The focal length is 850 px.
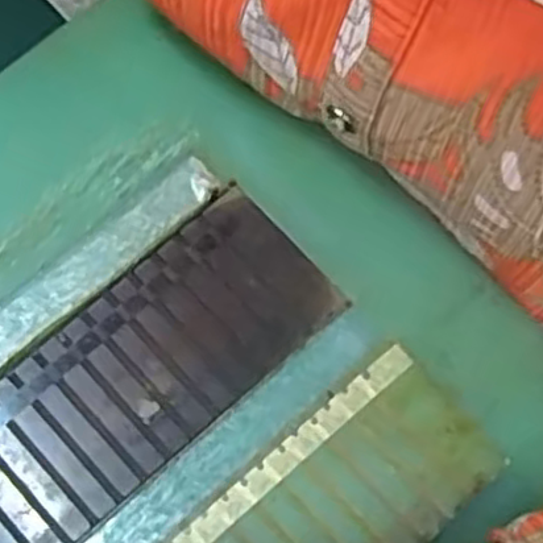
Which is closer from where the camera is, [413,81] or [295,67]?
[413,81]

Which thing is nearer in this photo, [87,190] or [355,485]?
[355,485]

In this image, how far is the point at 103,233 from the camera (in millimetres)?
337

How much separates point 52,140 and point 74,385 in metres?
0.102

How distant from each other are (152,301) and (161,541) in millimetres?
92

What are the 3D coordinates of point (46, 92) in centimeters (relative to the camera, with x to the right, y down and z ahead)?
(-9.3, -7.2, 35.2)

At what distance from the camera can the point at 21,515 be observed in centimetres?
29.7

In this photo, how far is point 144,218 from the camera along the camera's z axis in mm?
341

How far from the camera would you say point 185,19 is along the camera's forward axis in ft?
1.042

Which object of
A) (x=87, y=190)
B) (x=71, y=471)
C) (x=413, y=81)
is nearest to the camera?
(x=413, y=81)

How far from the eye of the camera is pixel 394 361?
12.78 inches

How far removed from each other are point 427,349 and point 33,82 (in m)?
0.193

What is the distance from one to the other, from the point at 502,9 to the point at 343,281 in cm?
12.5

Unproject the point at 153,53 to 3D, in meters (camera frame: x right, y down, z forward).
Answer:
(-0.050, -0.090, 0.366)

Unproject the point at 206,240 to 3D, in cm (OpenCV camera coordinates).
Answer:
(-2.7, -1.2, 34.0)

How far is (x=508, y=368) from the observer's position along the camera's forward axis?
33.7 centimetres

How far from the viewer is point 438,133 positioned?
275 mm

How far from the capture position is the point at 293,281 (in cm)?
33.8

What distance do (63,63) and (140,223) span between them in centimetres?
7.6

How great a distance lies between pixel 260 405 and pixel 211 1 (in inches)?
5.67

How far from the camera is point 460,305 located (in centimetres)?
34.5

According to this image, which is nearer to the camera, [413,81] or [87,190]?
[413,81]

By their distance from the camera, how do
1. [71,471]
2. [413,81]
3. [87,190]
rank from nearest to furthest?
[413,81] < [71,471] < [87,190]
